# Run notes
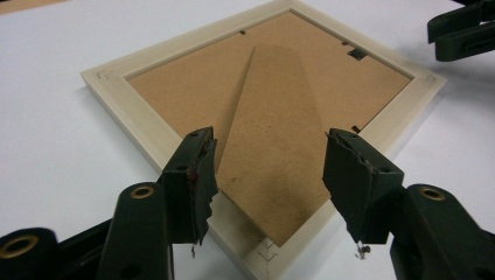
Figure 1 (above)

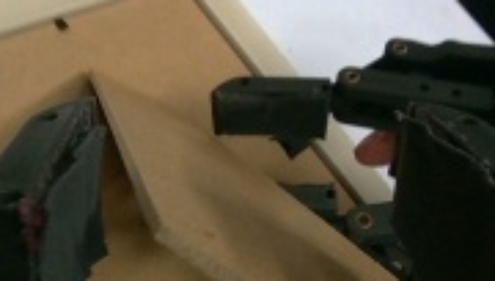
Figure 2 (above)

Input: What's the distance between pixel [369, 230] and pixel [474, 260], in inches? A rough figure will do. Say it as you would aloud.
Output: Four inches
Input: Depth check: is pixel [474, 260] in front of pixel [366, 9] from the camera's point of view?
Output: Yes
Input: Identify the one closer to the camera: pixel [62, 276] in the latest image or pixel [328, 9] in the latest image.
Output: Pixel [62, 276] in the latest image
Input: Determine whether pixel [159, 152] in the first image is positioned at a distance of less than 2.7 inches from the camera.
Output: No
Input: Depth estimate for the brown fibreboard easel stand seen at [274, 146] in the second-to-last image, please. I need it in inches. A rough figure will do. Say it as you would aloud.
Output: Six inches
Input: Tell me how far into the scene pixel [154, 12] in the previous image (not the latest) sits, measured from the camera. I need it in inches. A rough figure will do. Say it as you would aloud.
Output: Twelve inches
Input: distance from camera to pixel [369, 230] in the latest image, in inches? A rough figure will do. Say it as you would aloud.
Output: Eight inches
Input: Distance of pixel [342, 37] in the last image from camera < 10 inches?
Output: No
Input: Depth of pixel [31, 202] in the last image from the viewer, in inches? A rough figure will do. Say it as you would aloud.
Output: Three inches
